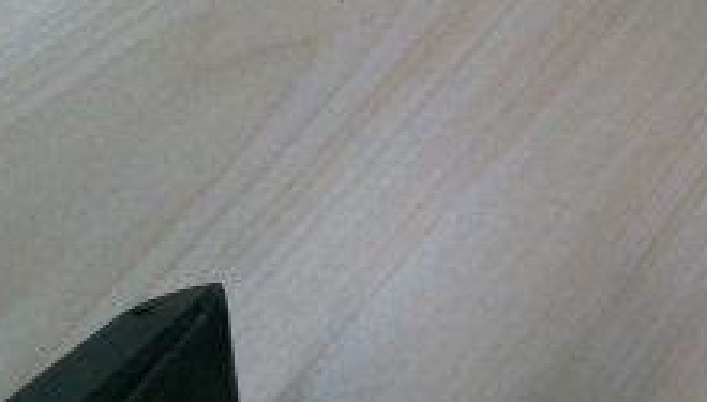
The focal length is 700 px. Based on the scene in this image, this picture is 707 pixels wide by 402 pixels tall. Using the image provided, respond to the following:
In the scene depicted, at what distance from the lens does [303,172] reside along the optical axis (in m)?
0.145

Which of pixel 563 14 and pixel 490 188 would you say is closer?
pixel 490 188

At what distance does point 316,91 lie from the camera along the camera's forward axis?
0.505 feet

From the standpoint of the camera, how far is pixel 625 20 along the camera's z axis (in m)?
0.163

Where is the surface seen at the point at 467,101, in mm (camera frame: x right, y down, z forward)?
(25, -22, 152)

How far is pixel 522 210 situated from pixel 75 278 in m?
0.084

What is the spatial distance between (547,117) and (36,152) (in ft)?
0.336

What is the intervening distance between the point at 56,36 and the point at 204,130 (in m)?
0.038

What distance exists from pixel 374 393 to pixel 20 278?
0.066m

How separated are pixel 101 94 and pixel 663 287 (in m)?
0.120

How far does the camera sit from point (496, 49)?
159 mm

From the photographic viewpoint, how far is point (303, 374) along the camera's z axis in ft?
0.412

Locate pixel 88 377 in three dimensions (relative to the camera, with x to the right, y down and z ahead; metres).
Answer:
(-0.025, 0.017, 0.071)

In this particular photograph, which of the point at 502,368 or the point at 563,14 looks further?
the point at 563,14

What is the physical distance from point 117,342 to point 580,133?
0.349ft

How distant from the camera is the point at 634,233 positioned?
13.7 centimetres

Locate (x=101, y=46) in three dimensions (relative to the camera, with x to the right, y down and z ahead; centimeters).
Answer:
(-5.1, -3.1, 16.0)

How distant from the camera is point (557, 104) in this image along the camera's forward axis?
5.98 inches

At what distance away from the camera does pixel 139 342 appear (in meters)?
0.077

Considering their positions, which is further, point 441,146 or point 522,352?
point 441,146

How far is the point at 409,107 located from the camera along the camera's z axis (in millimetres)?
152
